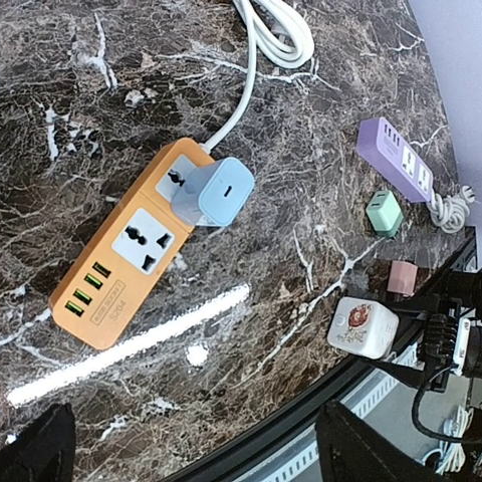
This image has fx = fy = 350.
(1) Suppose the picture is rotated 270 degrees counterclockwise. Is the purple power strip then in the bottom or top half?
Solution: bottom
(2) A hand reaching in from which edge of the photo is less likely to knock the purple power strip, right or left?
Solution: left
(3) If this photo were printed mirror-reversed across a two-page spread, which page would the small green adapter cube at (x=384, y=210) be on, left or right?
Solution: left
